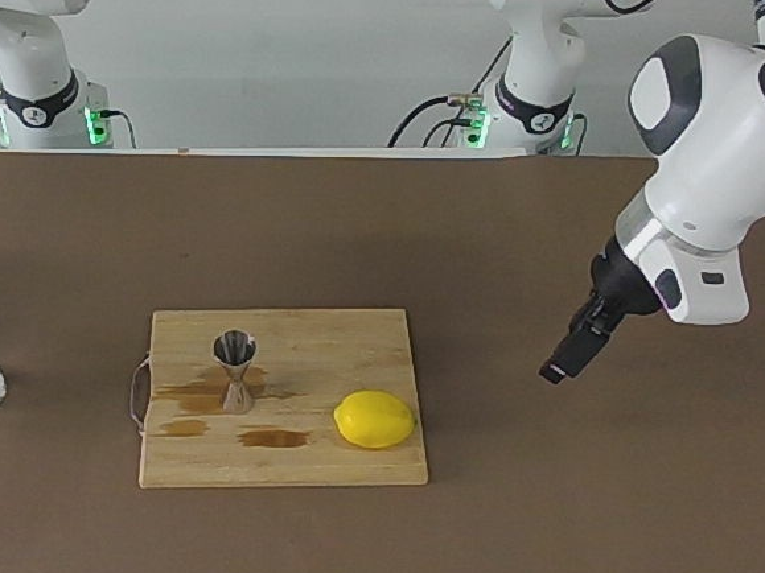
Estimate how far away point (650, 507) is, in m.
0.921
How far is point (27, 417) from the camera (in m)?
0.980
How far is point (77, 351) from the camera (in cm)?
104.0
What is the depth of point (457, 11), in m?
1.761
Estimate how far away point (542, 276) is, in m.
1.115
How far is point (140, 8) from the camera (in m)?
1.751
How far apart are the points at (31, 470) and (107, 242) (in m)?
0.351
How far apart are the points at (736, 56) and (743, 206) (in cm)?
11.9
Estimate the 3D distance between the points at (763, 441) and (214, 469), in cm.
65.7
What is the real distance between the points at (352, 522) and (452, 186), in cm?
55.5
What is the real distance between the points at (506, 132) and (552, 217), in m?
0.239
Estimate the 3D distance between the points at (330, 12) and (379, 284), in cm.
90.0
